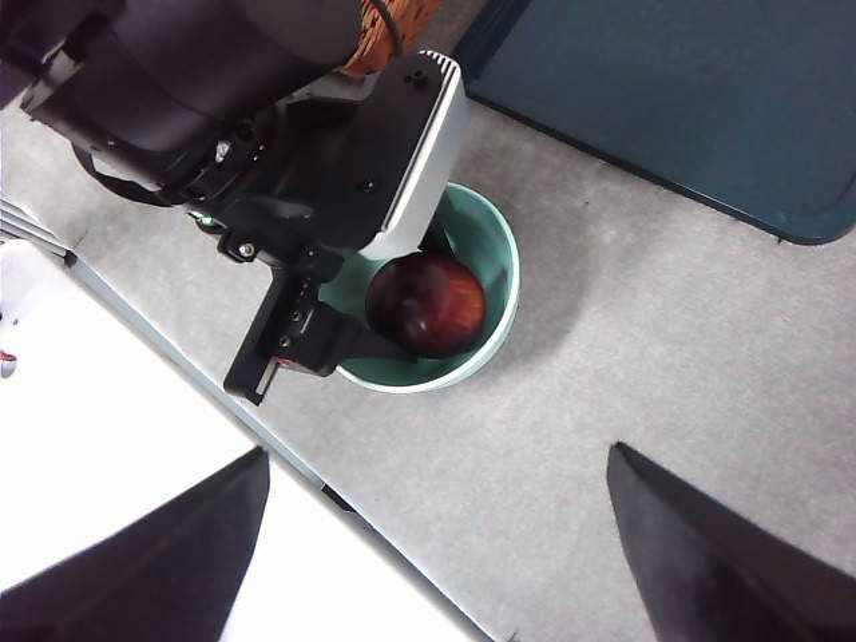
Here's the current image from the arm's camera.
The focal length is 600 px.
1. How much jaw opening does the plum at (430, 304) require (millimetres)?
That'd be about 66 millimetres.
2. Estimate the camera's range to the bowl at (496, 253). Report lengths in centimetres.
About 33.4 centimetres from the camera.
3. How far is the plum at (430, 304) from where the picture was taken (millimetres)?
Roughly 311 millimetres.
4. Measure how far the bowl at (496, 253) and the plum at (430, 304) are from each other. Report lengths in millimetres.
I'd say 52 millimetres.
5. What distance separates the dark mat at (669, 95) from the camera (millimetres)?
That's 357 millimetres.
